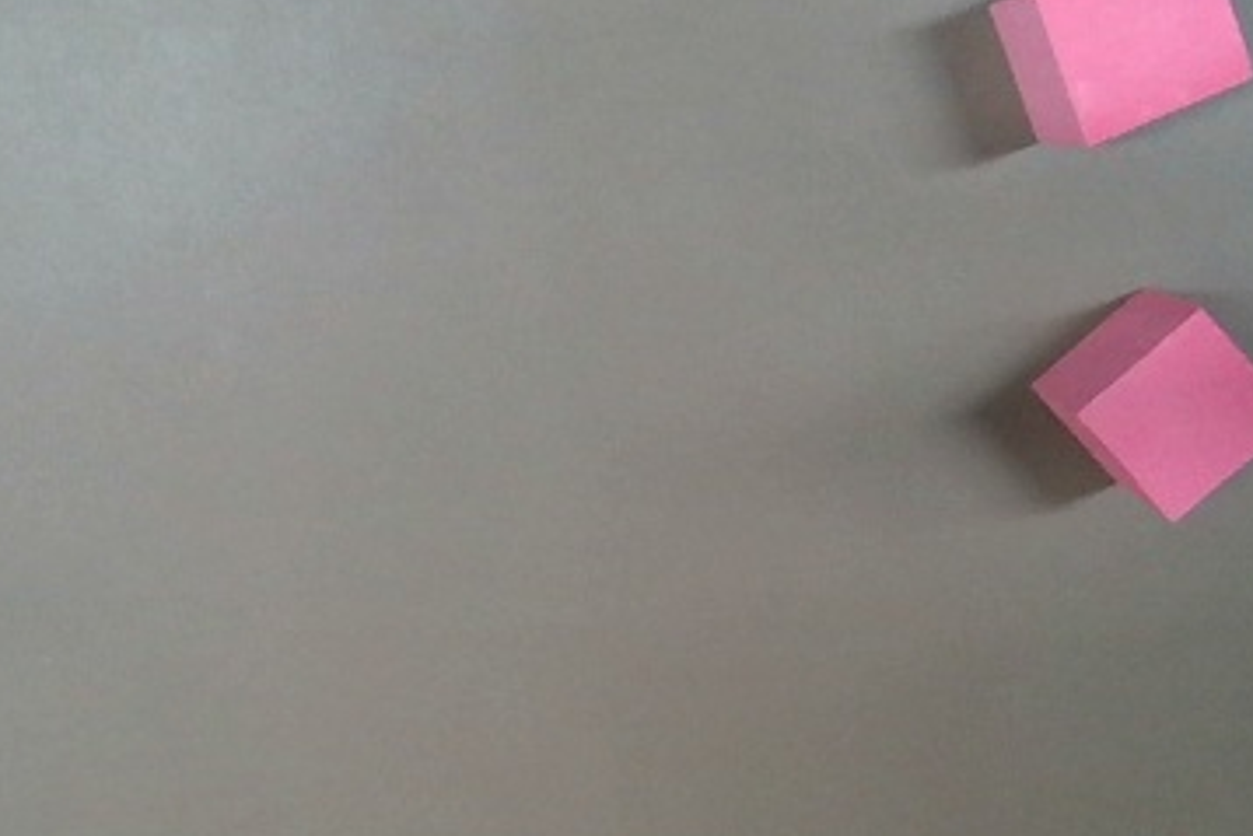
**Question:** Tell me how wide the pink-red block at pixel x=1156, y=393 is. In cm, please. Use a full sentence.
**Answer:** Width-wise, the pink-red block at pixel x=1156, y=393 comes in at 6.3 cm.

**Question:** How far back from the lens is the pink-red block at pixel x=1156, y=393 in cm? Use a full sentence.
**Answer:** Relative to the camera, the pink-red block at pixel x=1156, y=393 sits at a depth of 50.9 cm.

